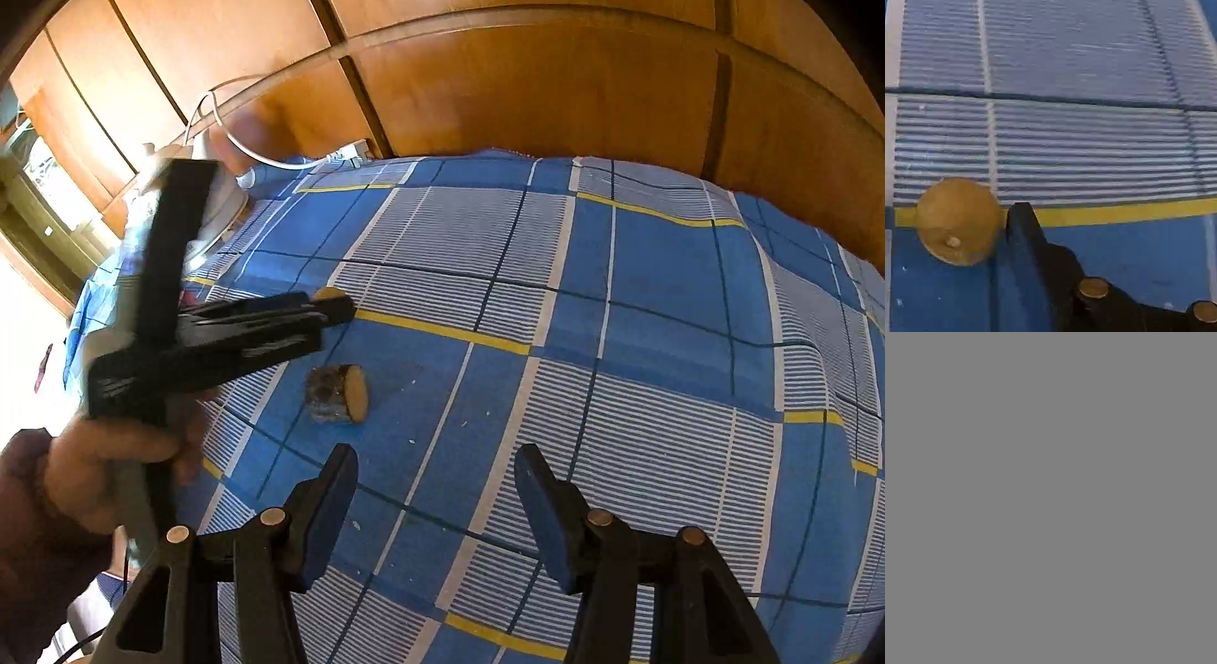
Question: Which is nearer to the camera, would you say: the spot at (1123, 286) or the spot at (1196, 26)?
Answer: spot at (1123, 286)

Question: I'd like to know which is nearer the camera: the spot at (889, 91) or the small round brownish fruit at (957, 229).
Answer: small round brownish fruit at (957, 229)

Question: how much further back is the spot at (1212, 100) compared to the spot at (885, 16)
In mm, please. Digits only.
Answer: 46

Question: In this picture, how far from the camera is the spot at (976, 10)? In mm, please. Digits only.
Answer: 161

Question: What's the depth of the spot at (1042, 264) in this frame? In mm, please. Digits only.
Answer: 92

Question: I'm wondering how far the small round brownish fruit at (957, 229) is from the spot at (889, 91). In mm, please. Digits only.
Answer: 62

